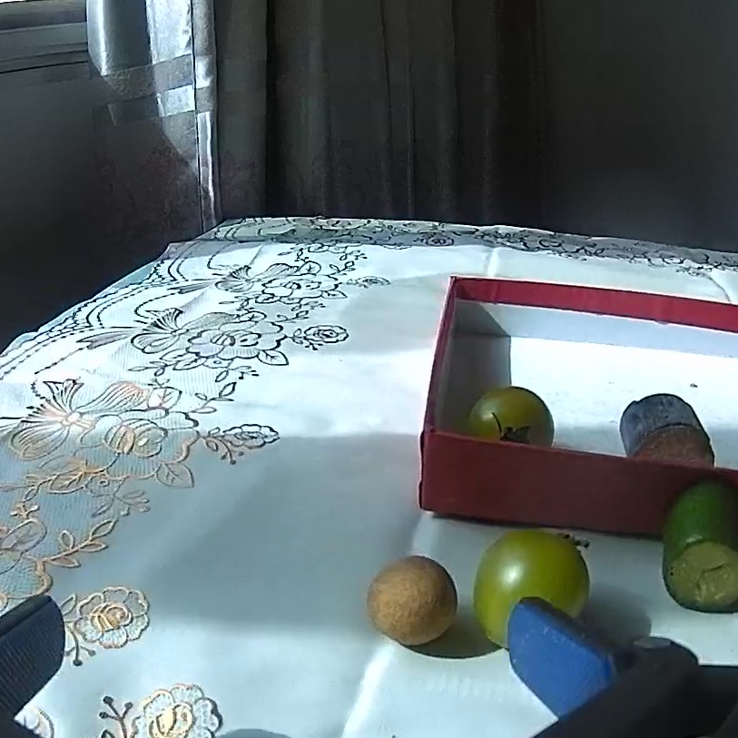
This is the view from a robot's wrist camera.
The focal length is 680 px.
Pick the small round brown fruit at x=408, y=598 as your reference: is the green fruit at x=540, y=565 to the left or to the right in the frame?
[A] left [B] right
B
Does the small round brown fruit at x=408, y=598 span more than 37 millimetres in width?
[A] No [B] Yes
A
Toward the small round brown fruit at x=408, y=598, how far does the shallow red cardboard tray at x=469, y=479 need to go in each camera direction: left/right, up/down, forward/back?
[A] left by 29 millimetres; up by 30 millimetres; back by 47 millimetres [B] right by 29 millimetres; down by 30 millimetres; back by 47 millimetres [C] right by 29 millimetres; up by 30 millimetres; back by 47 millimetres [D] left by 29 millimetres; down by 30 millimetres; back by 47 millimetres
D
